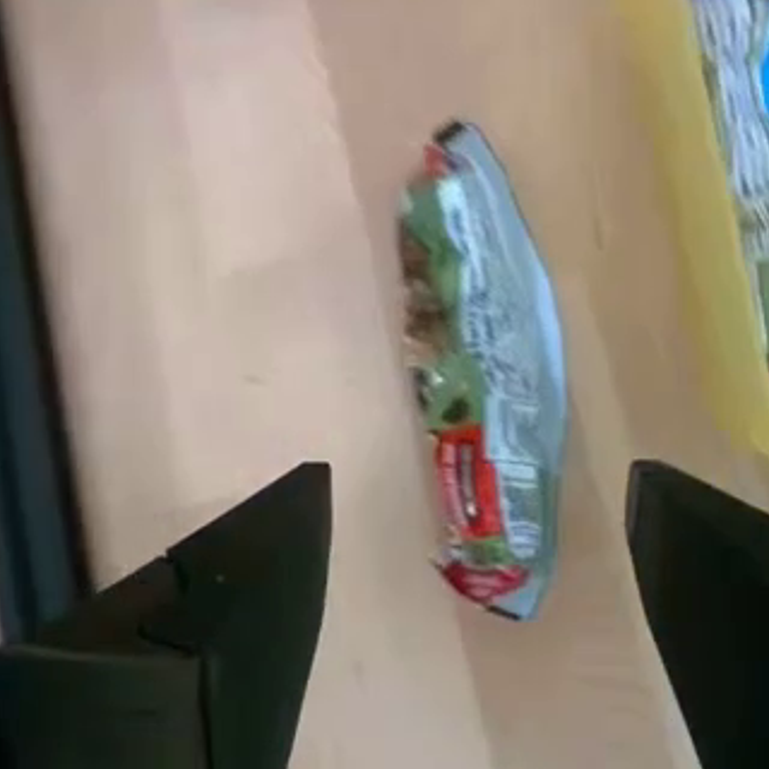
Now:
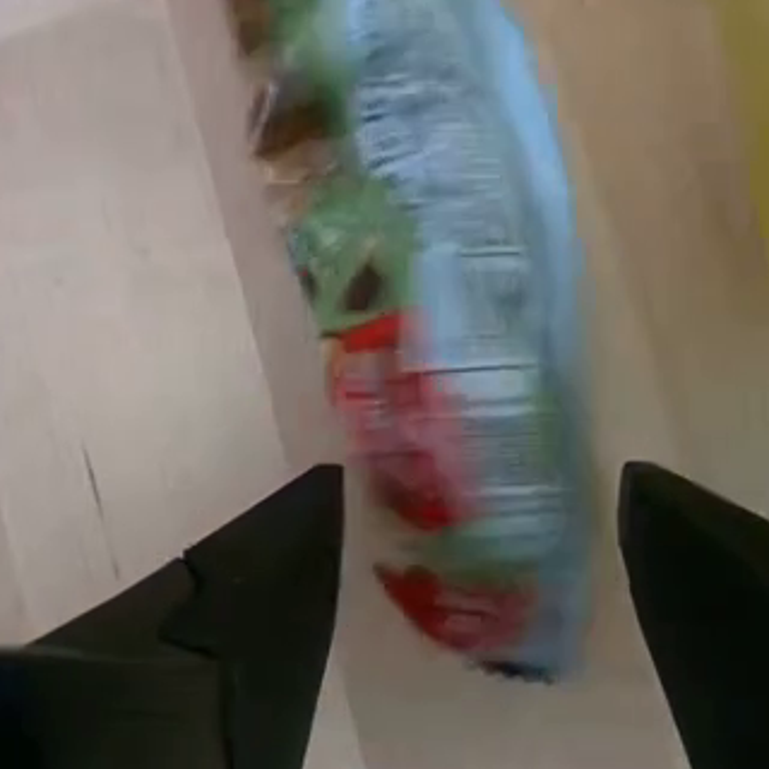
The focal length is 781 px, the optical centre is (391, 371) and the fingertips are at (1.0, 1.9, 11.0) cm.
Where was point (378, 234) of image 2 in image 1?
[469, 383]
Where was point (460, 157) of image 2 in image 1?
[512, 350]
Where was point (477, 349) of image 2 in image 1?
[509, 452]
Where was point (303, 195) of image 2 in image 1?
[426, 355]
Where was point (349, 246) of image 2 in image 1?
[449, 386]
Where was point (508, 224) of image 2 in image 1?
[531, 388]
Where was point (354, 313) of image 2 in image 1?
[448, 423]
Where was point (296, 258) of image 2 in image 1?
[417, 388]
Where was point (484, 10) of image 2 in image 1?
[536, 275]
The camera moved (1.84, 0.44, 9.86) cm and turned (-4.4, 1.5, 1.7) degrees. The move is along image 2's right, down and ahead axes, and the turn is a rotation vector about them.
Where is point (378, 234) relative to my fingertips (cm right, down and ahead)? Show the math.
Match in image 1: (469, 383)
Lens distortion: small
Corrected for the turn = (469, 383) rotated by (4.4, -1.5, -1.7) degrees = (448, 321)
Shift in y = 321 − 234 = 87 px
Pixels from centre = 321 − 371 = -50 px
Depth = (focal length × move down − pixels from centre × move ahead) / shift = (781 × 0.44 − (-50) × 9.86) / 87 = (343.64 − (-493)) / 87 = 836.64 / 87 = 9.6 cm
Right of the camera = (x − centre x) × depth / focal length = (378 − 391) × 9.6 / 781 = -0.2 cm
Down from the camera = (y − centre y) × depth / focal length = (234 − 371) × 9.6 / 781 = -1.7 cm
From the fingertips = (right, down, depth) − fingertips = (-0.2, -1.7, 9.6) − (1.0, 1.9, 11.0) = (-1.2, -3.6, -1.4) cm
Is that point where the fingertips would close? no
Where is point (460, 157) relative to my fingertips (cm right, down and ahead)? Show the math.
Match in image 1: (512, 350)
Lens distortion: small
Corrected for the turn = (512, 350) rotated by (4.4, -1.5, -1.7) degrees = (490, 287)
Shift in y = 287 − 157 = 130 px
Pixels from centre = 287 − 371 = -84 px
Depth = (focal length × move down − pixels from centre × move ahead) / shift = (781 × 0.44 − (-84) × 9.86) / 130 = (343.64 − (-828.24)) / 130 = 1171.88 / 130 = 9.0 cm
Right of the camera = (x − centre x) × depth / focal length = (460 − 391) × 9.0 / 781 = 0.8 cm
Down from the camera = (y − centre y) × depth / focal length = (157 − 371) × 9.0 / 781 = -2.5 cm
From the fingertips = (right, down, depth) − fingertips = (0.8, -2.5, 9.0) − (1.0, 1.9, 11.0) = (-0.2, -4.4, -2.0) cm
Is that point where the fingertips would close? no
